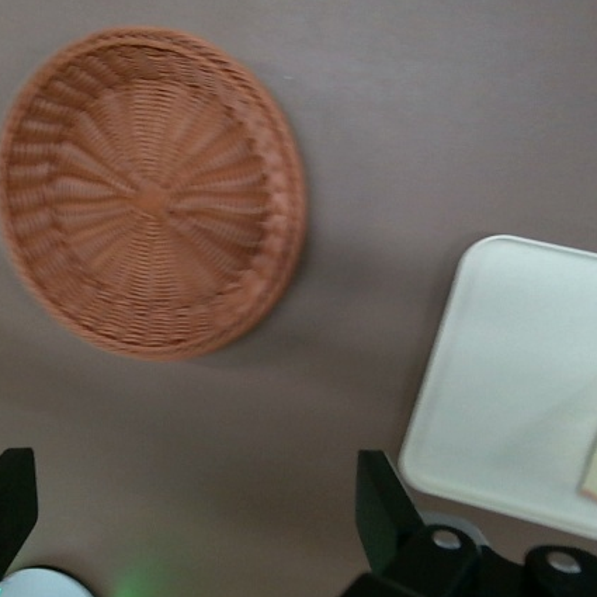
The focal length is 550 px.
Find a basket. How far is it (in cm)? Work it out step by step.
Position in the image: (151, 194)
Endpoints: (151, 28), (151, 358)
Size in pixels = 358 − 28 = 330 px
Physical size ≈ 28.9 cm
Distance = focal length × physical size / size in pixels = 550 × 28.9 / 330 = 48.2 cm
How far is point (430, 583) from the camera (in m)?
0.091
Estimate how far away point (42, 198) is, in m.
0.536
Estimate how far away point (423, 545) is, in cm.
10.2
